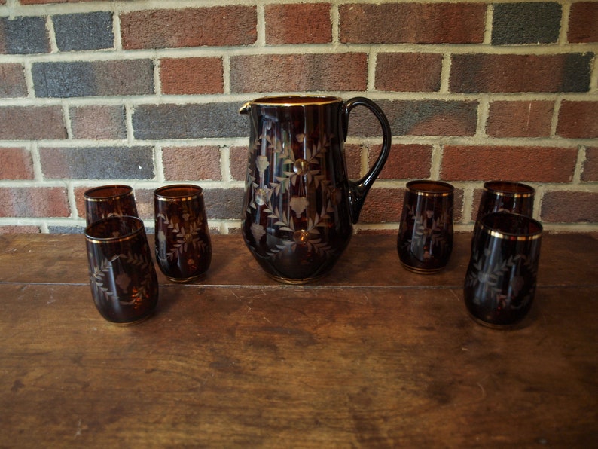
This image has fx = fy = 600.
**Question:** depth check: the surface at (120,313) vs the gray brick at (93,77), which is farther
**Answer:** The gray brick at (93,77)

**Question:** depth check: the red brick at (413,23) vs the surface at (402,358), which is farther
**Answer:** The red brick at (413,23)

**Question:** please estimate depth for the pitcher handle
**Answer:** 0.746 metres

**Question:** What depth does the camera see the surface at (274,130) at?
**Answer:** 0.688 metres

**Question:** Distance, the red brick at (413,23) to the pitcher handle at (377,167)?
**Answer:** 0.251 metres

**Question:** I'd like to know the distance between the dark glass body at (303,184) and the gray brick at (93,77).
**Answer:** 0.429 metres

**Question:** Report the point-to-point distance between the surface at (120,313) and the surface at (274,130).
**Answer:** 0.268 metres

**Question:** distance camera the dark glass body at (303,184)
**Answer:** 0.693 metres

